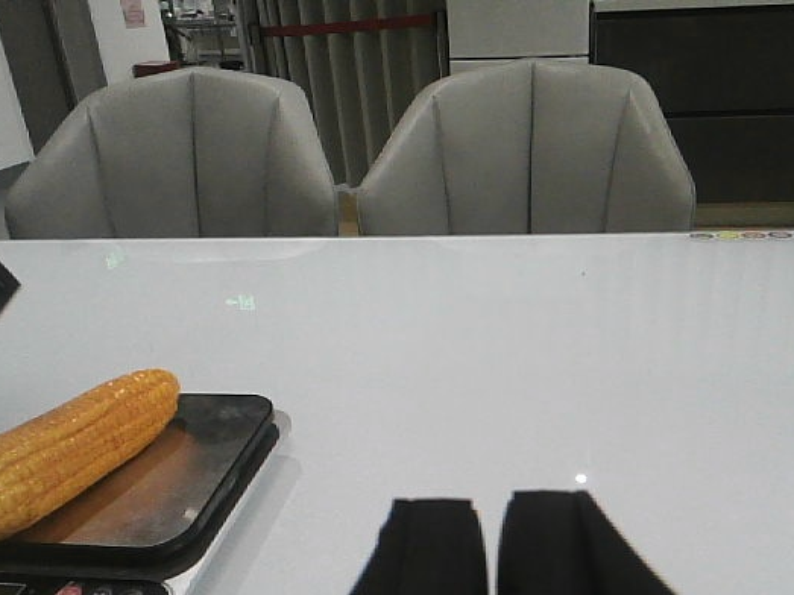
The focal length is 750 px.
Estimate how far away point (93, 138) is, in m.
1.138
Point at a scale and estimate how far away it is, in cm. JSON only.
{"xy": [91, 583], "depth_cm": 34.1}
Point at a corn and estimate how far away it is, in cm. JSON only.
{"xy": [61, 451], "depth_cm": 35.8}
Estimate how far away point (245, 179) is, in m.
1.154
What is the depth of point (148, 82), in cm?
116.2
